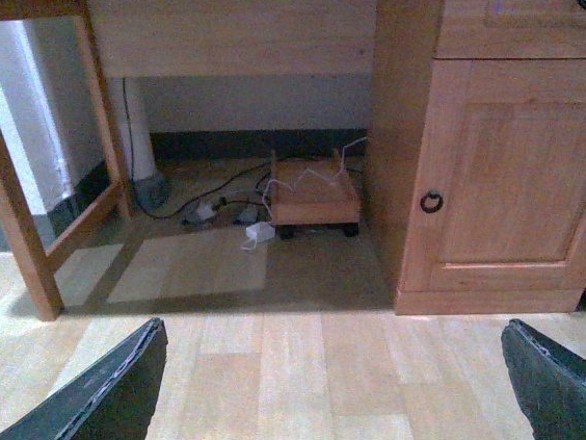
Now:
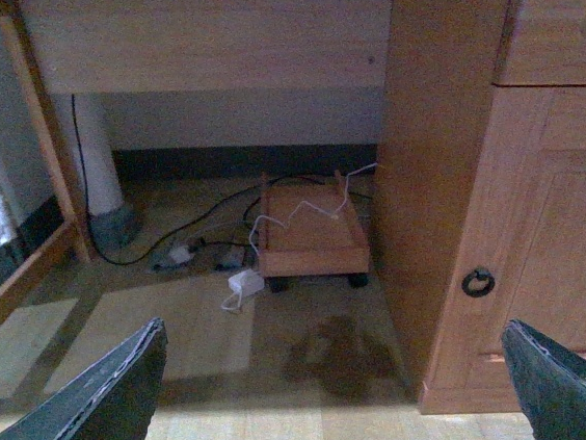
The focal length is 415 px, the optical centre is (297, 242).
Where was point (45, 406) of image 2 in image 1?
on the gripper
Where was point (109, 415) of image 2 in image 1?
on the gripper
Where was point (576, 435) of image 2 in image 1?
on the gripper
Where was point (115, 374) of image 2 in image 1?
on the gripper
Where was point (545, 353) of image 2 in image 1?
on the gripper
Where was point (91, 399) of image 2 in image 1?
on the gripper
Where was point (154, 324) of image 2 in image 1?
on the gripper
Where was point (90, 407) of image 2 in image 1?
on the gripper
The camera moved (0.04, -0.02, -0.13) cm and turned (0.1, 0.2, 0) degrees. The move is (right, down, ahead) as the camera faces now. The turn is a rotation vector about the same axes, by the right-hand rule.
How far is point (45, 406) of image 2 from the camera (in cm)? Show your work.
Same point in image 1: it moves with the camera, so can't triangulate
Depth by eye ≈ 6.8 cm
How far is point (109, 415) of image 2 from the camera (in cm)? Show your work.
Same point in image 1: it moves with the camera, so can't triangulate
Depth by eye ≈ 7.5 cm
